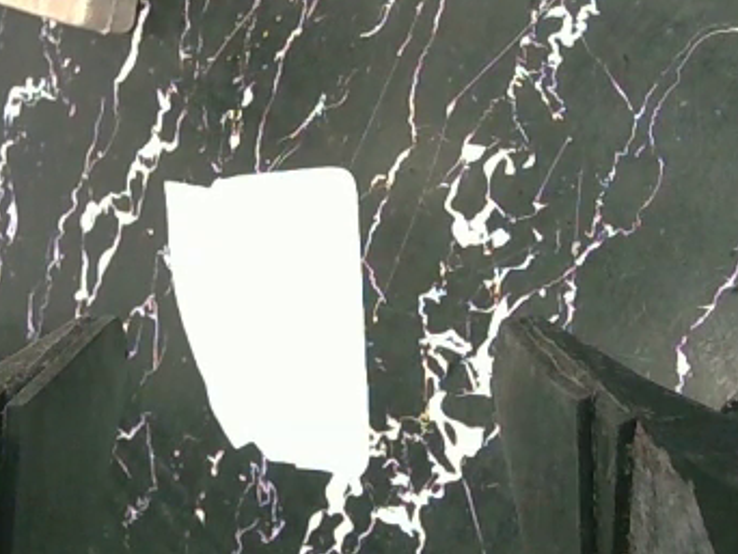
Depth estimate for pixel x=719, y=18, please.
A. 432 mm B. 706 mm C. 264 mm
C
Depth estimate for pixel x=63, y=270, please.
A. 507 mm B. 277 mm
A
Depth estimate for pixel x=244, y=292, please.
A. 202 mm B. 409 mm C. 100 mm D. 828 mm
B
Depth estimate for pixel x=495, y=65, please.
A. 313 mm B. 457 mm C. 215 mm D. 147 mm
A
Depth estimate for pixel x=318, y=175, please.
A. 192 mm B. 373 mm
B
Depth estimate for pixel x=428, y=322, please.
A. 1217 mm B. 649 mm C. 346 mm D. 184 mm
C
